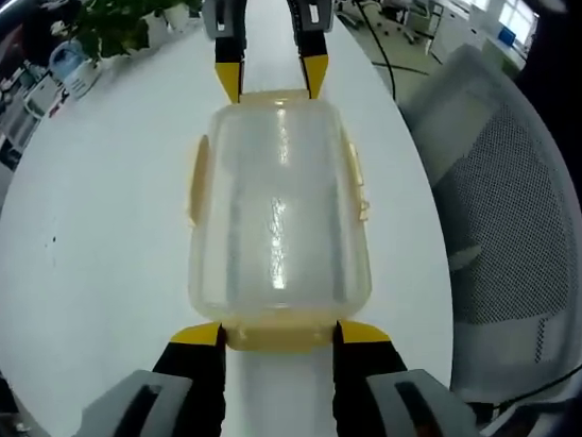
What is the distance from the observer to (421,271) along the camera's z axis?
0.681ft

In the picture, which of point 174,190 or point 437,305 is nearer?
point 437,305

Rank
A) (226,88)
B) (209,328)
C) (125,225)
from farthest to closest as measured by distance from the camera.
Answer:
(125,225) → (226,88) → (209,328)

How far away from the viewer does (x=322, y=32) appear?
0.13m

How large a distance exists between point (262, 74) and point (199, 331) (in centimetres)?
38.3

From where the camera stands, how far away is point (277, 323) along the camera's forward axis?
0.347ft

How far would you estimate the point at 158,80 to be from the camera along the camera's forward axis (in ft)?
1.15

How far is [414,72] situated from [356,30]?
3.206 feet

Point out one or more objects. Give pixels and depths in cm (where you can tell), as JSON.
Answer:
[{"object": "clear plastic food container", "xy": [278, 211]}, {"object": "white table", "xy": [103, 248], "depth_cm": 22.1}, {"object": "end latch", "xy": [279, 338], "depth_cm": 10.5}]

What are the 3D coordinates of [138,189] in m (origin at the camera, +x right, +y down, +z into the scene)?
(-0.205, -0.039, 0.251)

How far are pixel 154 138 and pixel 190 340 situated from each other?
31.3cm

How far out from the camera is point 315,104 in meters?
0.18

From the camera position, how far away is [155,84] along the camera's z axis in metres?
0.35

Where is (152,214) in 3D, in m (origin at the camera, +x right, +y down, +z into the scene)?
(-0.169, -0.005, 0.237)

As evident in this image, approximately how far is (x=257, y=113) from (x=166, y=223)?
0.526 feet

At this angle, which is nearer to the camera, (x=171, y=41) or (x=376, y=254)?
(x=376, y=254)

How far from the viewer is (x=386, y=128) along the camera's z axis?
280 mm

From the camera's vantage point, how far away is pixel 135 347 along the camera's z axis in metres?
0.18
